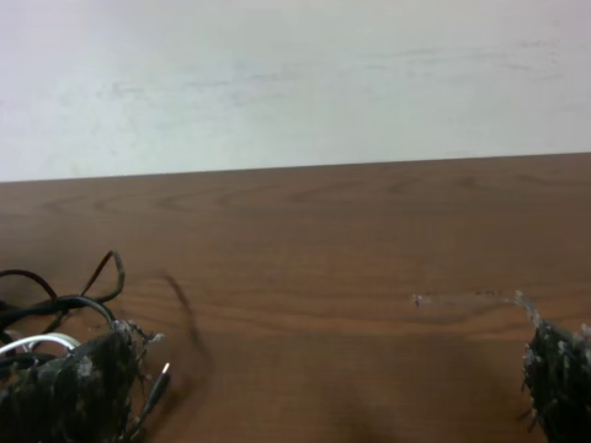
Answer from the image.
From the camera's viewpoint, the closer of the spot at pixel (x=429, y=53) and the spot at pixel (x=301, y=270) is the spot at pixel (x=301, y=270).
The actual distance between the spot at pixel (x=420, y=339) and the spot at pixel (x=301, y=270) is close to 14.2 cm.
Along the optical axis, the spot at pixel (x=541, y=80) is offset behind the spot at pixel (x=101, y=341) by 41.6 cm.
Measured in 3D, the distance from the spot at pixel (x=429, y=53) to the spot at pixel (x=382, y=308) is 36.3 cm.
